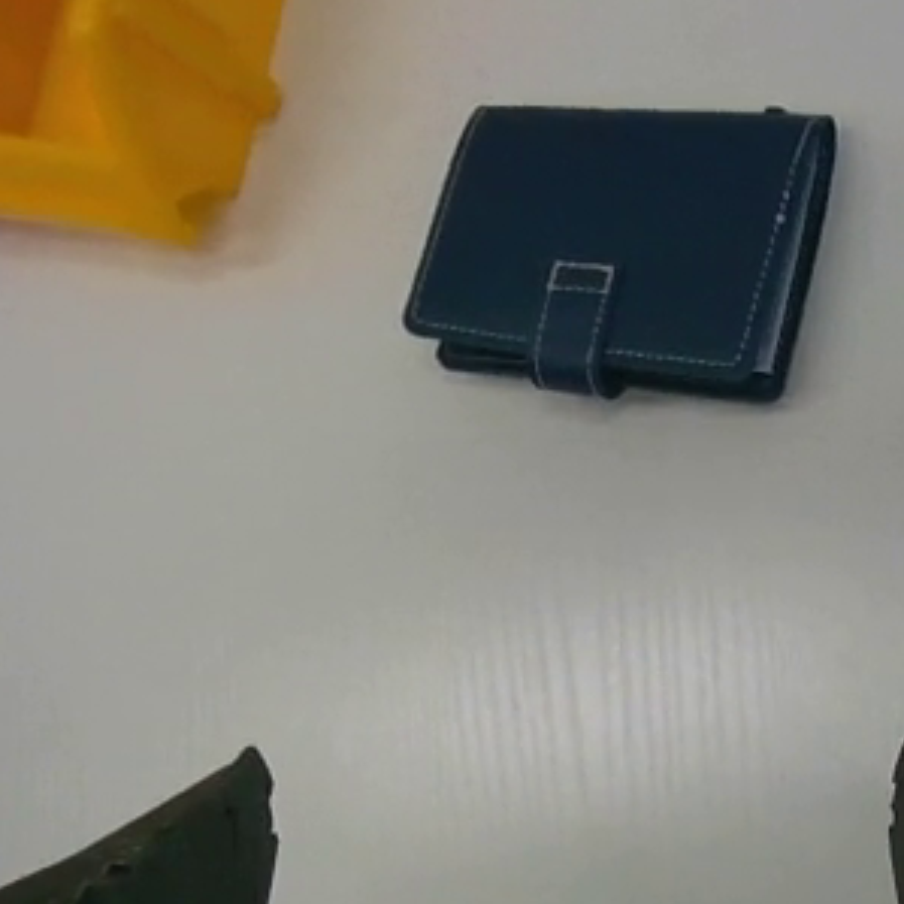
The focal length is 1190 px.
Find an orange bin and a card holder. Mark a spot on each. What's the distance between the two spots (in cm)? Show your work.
Orange bin: at (46, 58), depth ≈ 42.2 cm
Card holder: at (609, 249), depth ≈ 31.4 cm
Difference across the image ≈ 23.0 cm
Depth difference = 42.2 - 31.4 = 10.8 cm
Total distance = √(difference across the image² + depth difference²) = √(23.0² + 10.8²) = 25.4 cm
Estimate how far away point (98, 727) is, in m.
0.395
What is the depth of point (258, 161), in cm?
39.0
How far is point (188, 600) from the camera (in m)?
0.384
